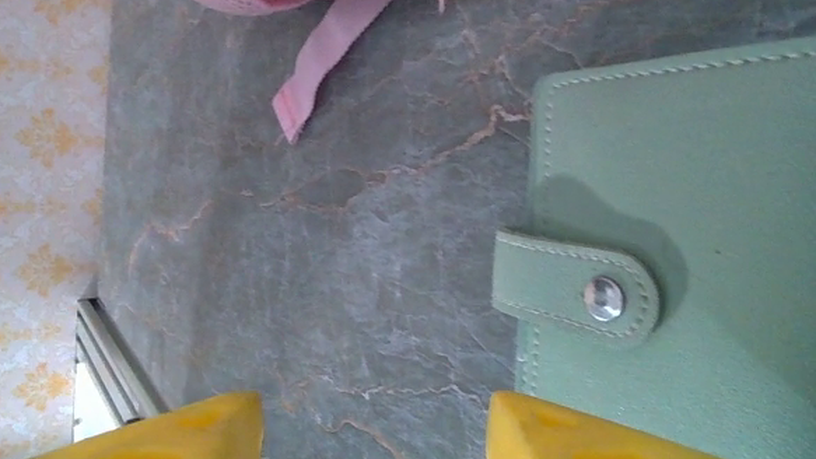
Operator: To move the view from the loose pink strap at (326, 65) over to the green snap-strap notebook at (678, 244), should the frame pan left or right?
Robot: right
Operator: To widen the gap between the green snap-strap notebook at (678, 244) and the loose pink strap at (326, 65) by moving only the green snap-strap notebook at (678, 244), should it be shoved right or left in the image?
Robot: right
